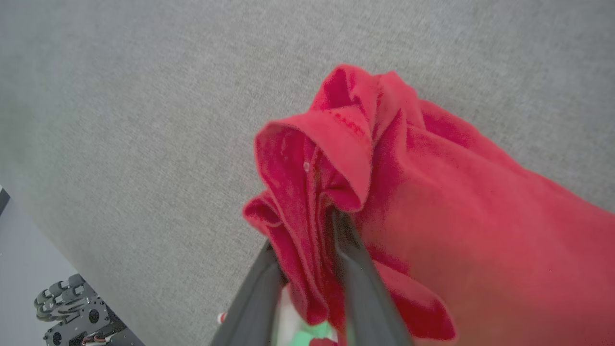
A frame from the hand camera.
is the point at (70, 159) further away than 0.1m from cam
yes

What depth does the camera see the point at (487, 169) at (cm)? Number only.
11.3

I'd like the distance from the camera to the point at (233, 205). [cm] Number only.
15.3

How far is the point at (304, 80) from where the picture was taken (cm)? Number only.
15.3

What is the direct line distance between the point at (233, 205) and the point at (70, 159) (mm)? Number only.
171

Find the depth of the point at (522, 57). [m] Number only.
0.132

